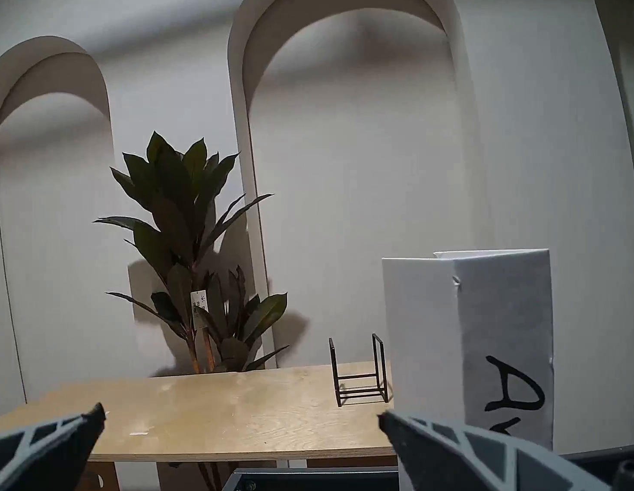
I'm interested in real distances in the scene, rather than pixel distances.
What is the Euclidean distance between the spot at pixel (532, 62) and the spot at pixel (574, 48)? 0.16 m
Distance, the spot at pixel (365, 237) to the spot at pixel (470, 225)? 0.38 m
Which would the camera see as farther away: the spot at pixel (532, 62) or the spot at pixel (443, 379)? the spot at pixel (532, 62)
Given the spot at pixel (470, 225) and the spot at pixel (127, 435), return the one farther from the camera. the spot at pixel (470, 225)
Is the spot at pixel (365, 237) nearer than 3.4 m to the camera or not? yes
